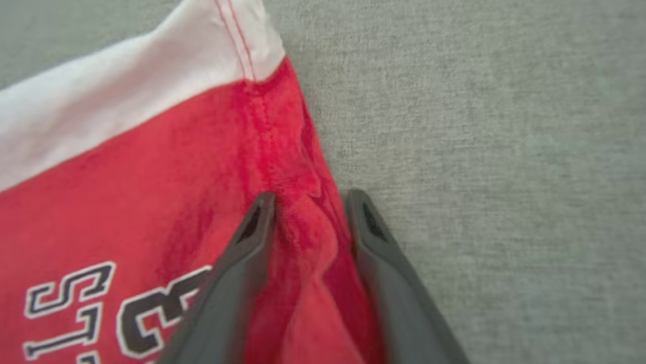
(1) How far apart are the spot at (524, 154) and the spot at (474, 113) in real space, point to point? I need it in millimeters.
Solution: 18 millimeters
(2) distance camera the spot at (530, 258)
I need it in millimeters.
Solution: 84 millimeters
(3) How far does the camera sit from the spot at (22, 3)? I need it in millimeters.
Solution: 153 millimeters
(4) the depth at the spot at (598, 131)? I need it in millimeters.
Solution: 92 millimeters
